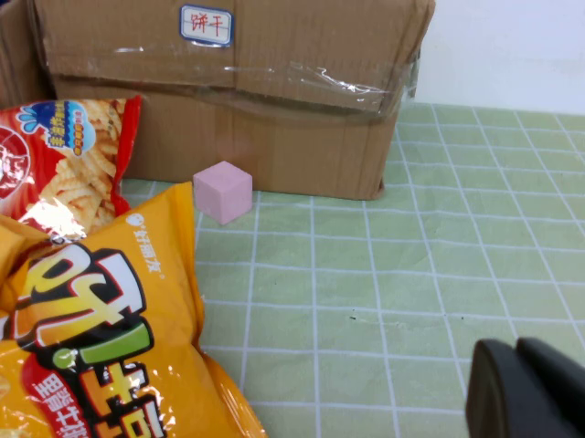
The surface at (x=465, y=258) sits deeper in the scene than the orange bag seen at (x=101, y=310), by nineteen centimetres.
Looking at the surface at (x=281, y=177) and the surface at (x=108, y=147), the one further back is the surface at (x=281, y=177).
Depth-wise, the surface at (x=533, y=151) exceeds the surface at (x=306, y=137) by fourteen centimetres.
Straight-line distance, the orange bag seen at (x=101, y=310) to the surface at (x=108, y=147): eighteen centimetres.
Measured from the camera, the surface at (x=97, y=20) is forty-one centimetres away.
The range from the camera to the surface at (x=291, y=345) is thirty-eight centimetres.
